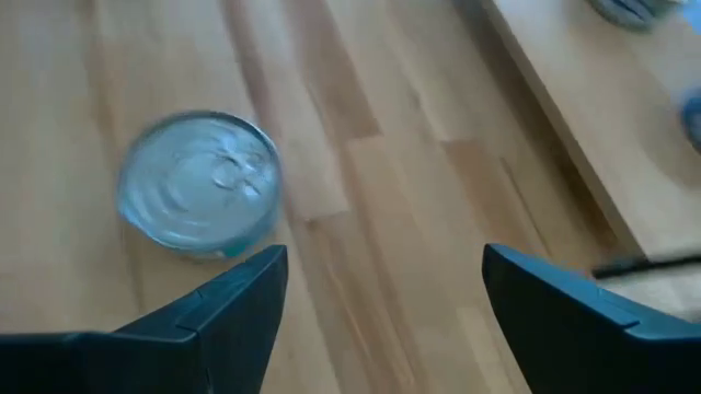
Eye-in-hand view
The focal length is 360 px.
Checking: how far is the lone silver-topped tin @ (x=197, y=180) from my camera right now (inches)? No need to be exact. 8 in
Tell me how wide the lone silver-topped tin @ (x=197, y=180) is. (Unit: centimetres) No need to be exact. 9 cm
